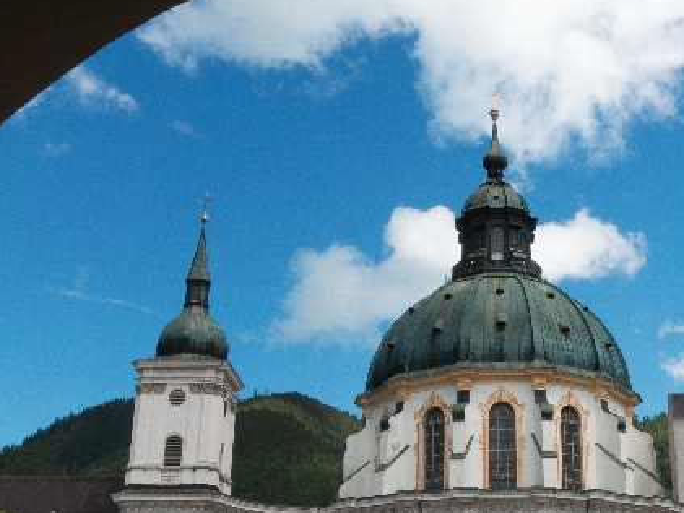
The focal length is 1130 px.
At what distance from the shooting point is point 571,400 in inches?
2887

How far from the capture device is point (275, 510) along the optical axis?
2959 inches

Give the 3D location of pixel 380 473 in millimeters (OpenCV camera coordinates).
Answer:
(2567, 14326, 73869)

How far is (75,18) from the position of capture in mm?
5591

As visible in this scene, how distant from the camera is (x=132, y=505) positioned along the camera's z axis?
7224 cm

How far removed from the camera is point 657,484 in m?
75.3

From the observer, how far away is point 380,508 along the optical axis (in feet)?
232

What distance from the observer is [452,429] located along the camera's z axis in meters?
72.5

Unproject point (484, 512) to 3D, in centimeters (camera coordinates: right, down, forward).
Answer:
(865, 1557, 6718)

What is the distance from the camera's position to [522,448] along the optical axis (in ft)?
236

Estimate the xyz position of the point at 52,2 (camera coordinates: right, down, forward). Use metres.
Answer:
(-1.28, -1.13, 5.42)

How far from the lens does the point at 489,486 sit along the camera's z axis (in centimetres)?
7040
